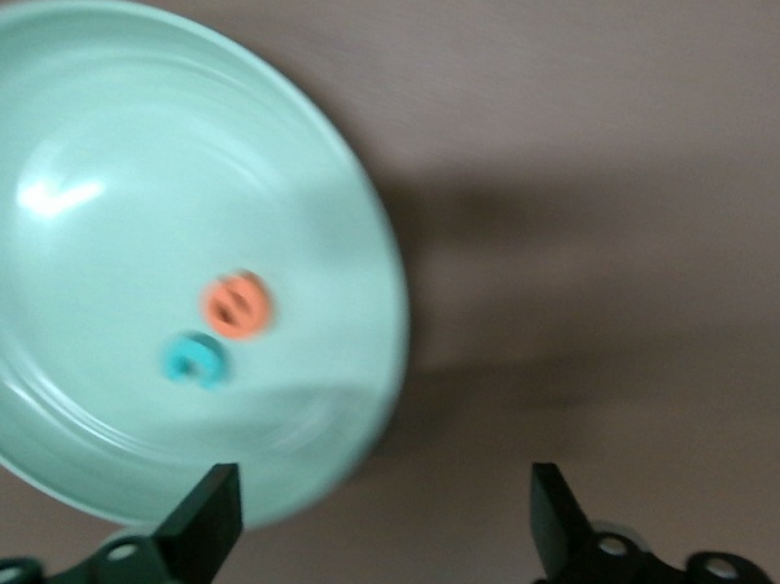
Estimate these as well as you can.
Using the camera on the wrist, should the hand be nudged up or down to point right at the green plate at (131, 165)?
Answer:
up
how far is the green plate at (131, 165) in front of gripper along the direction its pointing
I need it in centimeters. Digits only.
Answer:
2.8
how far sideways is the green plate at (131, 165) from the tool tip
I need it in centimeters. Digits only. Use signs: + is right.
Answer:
-9.5
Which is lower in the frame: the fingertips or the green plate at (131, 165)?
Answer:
the fingertips
